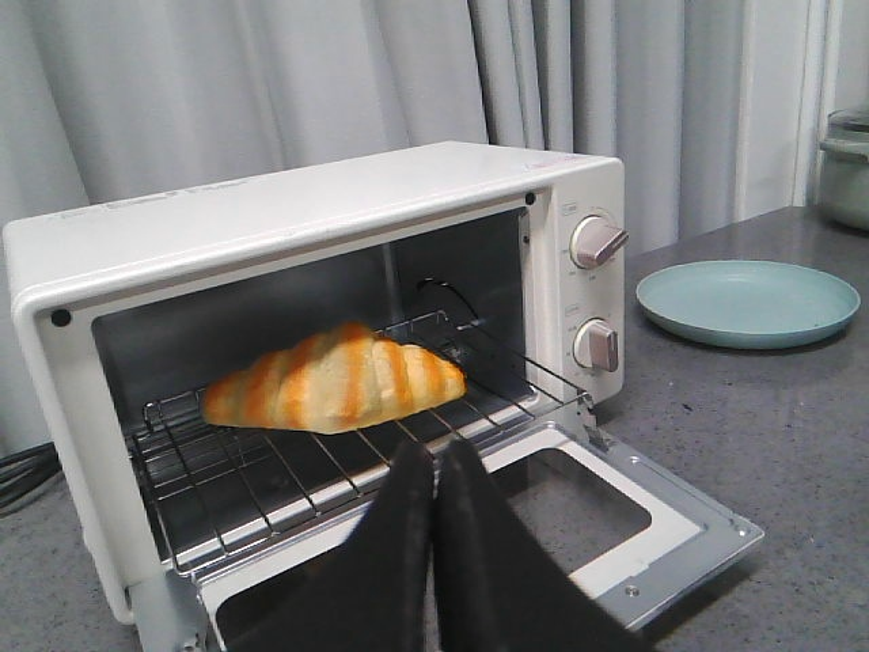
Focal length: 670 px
> If the oven at 478,254 were mistakenly moved to exactly where the bread at 345,379 is, would it shift to the left or right?
left
> Which side of the oven at 478,254 needs a block so the bread at 345,379 can't slide sideways into it, left or right, from the camera's view?
left
> Working up from the photo's lower edge, would the bread at 345,379 be met sooner than the oven at 478,254?
yes
> With image rows numbered from the top starting at zero, is the row number of the bread at 345,379 smaller than that of the oven at 478,254?
no
